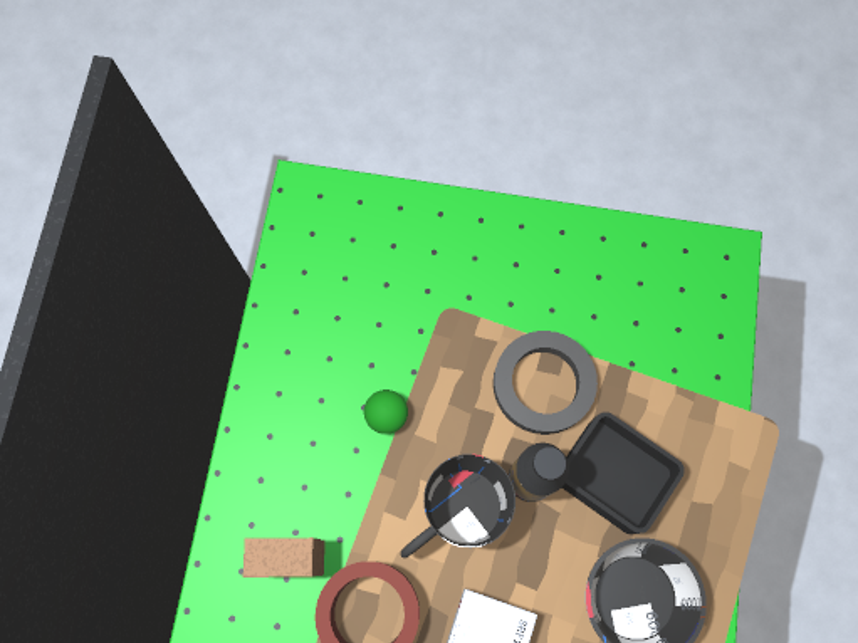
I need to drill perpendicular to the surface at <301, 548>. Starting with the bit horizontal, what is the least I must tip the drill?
89°

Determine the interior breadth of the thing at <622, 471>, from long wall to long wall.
82 mm

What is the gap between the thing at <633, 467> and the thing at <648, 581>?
7 mm

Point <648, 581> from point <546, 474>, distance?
223 mm

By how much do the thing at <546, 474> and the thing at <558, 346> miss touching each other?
25 mm

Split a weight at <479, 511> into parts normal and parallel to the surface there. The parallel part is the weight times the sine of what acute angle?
0°

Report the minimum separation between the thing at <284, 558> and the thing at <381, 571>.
11 mm

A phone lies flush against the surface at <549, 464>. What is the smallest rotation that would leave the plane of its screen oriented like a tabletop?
0°

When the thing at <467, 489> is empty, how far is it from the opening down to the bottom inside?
98 mm

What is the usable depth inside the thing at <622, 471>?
39 mm

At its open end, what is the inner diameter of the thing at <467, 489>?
90 mm

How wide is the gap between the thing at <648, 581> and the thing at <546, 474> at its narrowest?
79 mm

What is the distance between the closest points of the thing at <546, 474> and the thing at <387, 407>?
126 mm

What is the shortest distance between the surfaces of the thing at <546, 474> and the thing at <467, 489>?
8 mm

